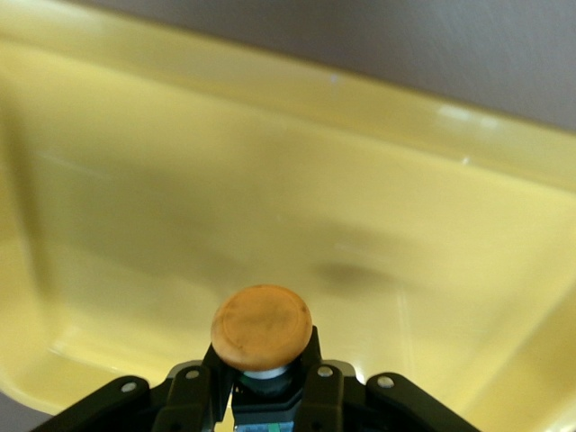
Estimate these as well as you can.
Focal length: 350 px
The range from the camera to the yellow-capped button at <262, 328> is 131mm.
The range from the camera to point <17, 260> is 208mm.
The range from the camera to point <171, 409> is 93mm.
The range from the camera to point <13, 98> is 162mm.
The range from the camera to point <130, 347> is 239mm.
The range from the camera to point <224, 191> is 166mm.
